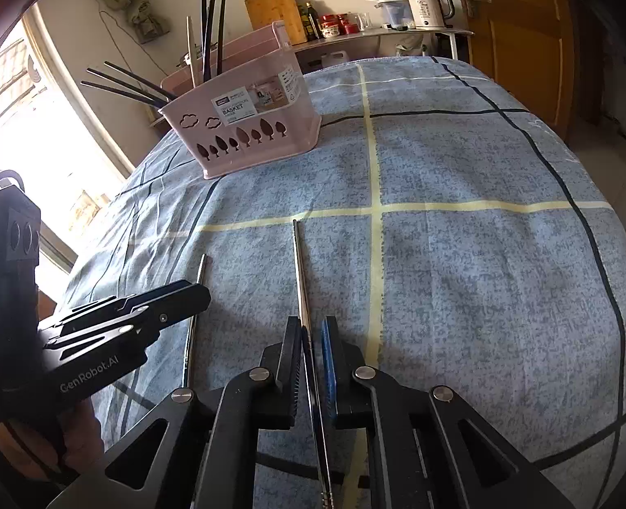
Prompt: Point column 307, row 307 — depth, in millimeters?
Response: about 137 mm

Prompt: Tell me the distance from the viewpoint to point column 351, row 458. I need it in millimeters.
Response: about 83 mm

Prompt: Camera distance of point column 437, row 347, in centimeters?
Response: about 10.2 cm

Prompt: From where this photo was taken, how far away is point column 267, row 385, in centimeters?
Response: about 7.2 cm

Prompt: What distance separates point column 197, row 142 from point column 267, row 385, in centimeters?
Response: about 26.4 cm

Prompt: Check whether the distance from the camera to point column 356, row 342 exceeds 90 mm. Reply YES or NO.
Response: YES

